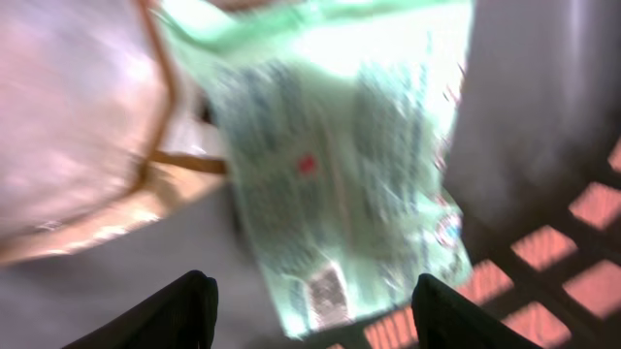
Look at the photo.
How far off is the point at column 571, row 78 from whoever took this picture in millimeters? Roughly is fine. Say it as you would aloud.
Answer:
One hundred twenty-two millimetres
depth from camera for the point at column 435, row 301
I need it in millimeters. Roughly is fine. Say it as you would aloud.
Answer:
Seventy-nine millimetres
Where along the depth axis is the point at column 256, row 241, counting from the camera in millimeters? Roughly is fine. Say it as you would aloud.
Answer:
One hundred twelve millimetres
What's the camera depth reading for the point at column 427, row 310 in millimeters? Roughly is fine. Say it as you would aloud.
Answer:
Eighty-four millimetres
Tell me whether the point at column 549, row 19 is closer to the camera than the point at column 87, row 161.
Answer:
No
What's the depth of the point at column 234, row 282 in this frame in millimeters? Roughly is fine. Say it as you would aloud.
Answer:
One hundred nineteen millimetres
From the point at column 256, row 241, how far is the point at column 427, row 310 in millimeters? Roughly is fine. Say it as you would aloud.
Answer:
Fifty-nine millimetres
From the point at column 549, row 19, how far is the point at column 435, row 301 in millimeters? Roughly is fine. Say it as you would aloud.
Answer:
One hundred eight millimetres
